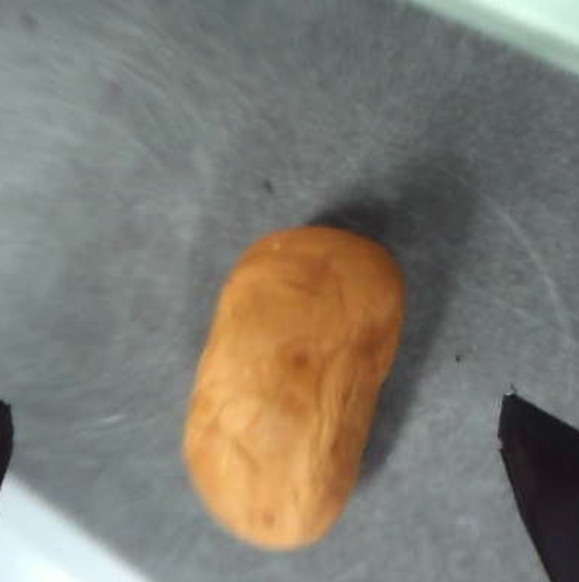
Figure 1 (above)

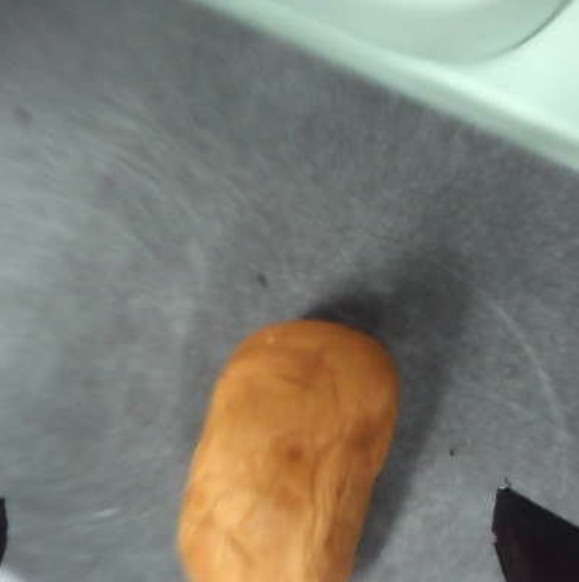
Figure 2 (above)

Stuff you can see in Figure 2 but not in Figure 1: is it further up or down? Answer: Up.
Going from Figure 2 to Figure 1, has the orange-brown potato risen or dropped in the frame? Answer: Risen.
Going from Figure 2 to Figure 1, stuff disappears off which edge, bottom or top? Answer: Top.
